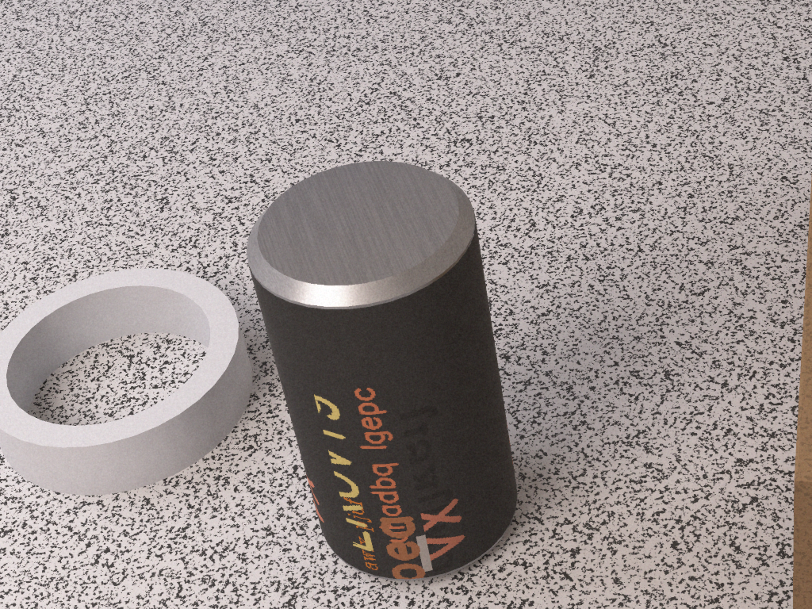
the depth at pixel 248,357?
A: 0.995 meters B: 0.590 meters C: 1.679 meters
B: 0.590 meters
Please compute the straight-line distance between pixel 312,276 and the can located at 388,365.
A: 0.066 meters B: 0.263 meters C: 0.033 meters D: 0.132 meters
C: 0.033 meters
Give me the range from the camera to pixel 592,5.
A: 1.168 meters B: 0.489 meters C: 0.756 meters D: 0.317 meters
C: 0.756 meters
